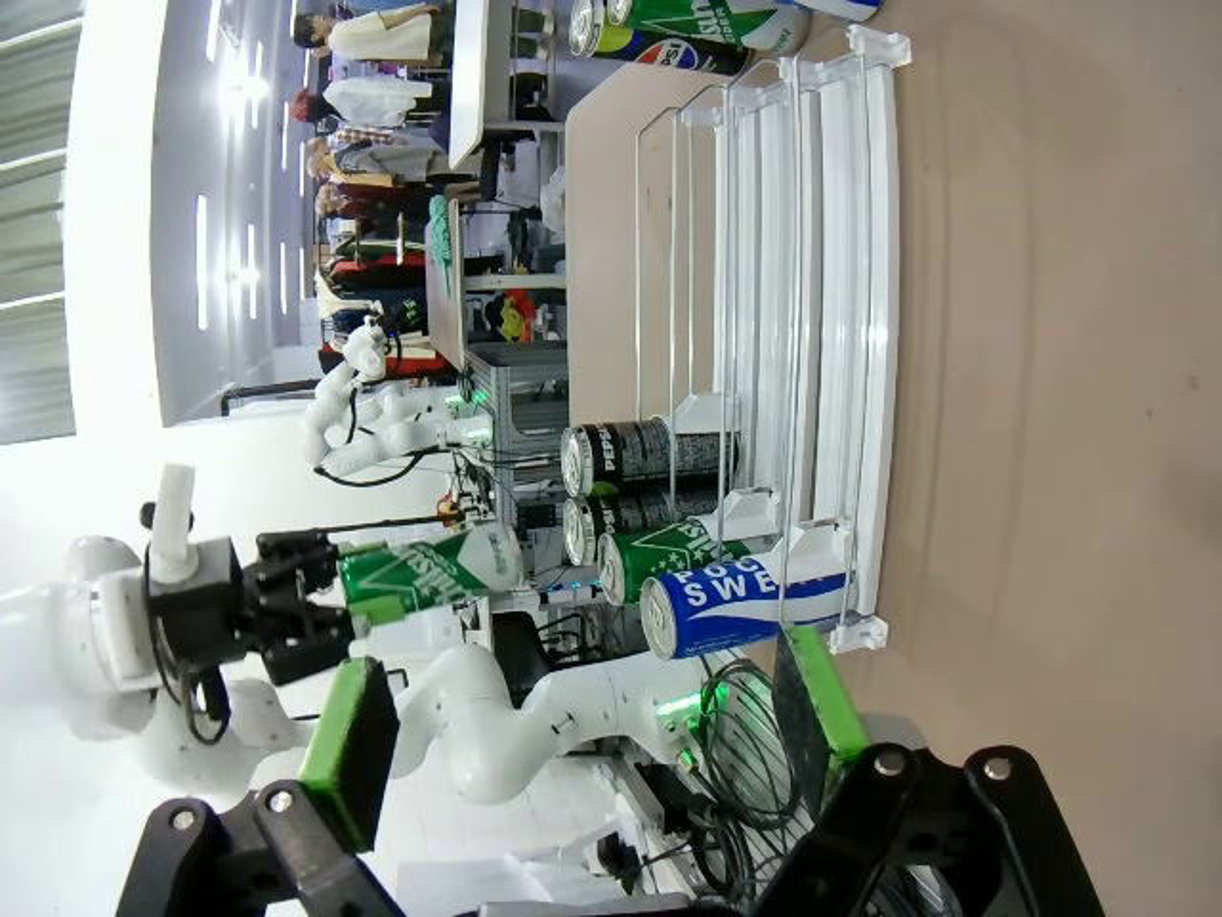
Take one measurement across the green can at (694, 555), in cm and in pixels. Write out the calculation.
Actual size ≈ 12.1 cm
Edge pixels: (601, 571), (765, 544)
Size in pixels = √((765 - 601)² + (571 - 544)²) = 166 px
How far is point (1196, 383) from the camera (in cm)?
20.7
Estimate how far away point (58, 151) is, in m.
2.799
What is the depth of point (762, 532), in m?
0.499
